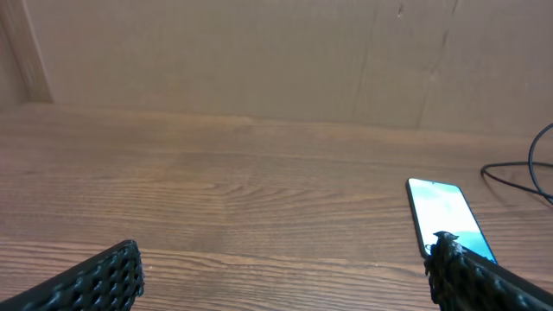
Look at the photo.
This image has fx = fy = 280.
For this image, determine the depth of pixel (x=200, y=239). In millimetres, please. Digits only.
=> 311
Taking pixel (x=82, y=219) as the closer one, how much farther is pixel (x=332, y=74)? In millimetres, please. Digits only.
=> 241
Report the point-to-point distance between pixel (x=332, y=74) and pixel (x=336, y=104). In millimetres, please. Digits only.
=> 64
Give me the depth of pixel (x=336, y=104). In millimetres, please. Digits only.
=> 599
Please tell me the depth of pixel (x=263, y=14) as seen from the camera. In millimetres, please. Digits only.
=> 513
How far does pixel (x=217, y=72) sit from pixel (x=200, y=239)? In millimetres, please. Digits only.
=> 370
